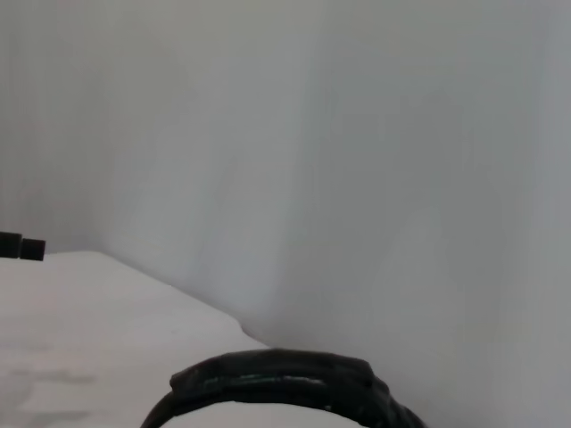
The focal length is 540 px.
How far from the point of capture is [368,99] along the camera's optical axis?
566 millimetres

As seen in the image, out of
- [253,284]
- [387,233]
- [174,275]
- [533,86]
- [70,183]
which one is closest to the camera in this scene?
[533,86]

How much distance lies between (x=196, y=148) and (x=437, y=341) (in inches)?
17.21

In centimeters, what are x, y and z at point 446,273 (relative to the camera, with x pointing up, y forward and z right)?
(-5.6, 51.9, 14.8)

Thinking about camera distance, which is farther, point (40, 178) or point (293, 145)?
point (40, 178)

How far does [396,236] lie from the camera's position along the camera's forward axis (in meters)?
0.556

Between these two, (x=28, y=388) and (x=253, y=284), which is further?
(x=253, y=284)

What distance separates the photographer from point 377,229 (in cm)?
57.1

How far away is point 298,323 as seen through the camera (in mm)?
661

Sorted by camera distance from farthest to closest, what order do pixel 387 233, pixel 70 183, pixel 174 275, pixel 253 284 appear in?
pixel 70 183 > pixel 174 275 > pixel 253 284 > pixel 387 233

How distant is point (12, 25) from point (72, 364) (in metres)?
0.961

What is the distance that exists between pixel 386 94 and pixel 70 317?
45.8cm

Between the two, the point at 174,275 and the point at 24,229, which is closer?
the point at 174,275

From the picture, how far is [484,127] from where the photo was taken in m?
0.479

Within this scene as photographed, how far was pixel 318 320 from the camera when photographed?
0.639 meters

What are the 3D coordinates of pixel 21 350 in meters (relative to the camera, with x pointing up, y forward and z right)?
(-0.140, 0.563, -0.278)

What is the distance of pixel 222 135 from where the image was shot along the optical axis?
740mm

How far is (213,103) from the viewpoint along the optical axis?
2.450 feet

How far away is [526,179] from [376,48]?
203mm

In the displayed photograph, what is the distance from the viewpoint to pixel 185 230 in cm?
81.8

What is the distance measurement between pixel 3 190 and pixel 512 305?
1.246 metres

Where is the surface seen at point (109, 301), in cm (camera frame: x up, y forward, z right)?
(-11.8, 73.9, -24.8)

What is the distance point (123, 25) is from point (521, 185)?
69.4 centimetres
